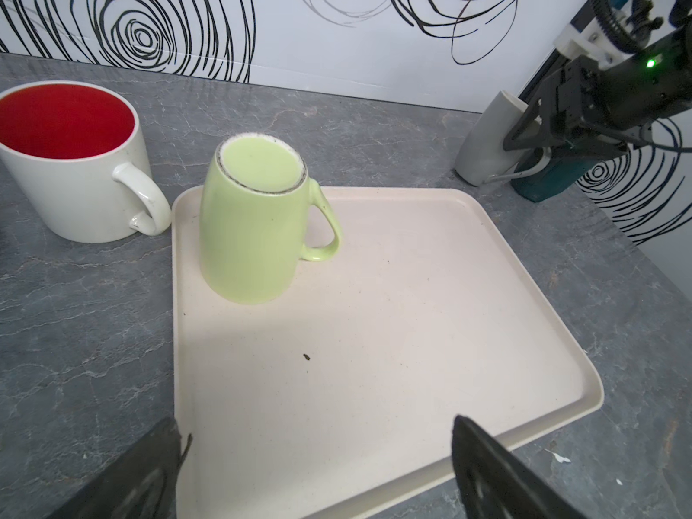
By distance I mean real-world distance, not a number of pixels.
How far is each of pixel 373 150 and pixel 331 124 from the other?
2.92 inches

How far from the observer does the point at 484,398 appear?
10.53 inches

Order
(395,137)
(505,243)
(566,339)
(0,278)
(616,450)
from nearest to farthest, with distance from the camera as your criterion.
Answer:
(0,278)
(616,450)
(566,339)
(505,243)
(395,137)

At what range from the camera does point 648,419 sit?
0.324 meters

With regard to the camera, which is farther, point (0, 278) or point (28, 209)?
point (28, 209)

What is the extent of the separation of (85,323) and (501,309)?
0.384 metres

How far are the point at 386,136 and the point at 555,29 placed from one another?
1.452ft

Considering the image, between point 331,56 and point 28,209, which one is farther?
point 331,56

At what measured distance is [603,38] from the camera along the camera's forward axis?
12.91 inches

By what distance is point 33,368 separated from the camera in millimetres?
163

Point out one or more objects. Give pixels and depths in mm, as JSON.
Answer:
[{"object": "beige tray", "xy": [399, 341], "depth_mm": 268}, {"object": "light green mug", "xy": [251, 233], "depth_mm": 182}]

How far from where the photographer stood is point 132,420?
169 mm

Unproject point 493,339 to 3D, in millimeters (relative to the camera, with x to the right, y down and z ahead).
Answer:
(147, 75, 308)

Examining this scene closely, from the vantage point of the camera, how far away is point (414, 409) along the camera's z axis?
23.8cm

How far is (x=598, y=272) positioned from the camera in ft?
1.478

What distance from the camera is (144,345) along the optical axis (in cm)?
19.3

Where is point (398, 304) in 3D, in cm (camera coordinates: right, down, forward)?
(5.0, 4.2, 29.0)

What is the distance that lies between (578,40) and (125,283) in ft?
1.646
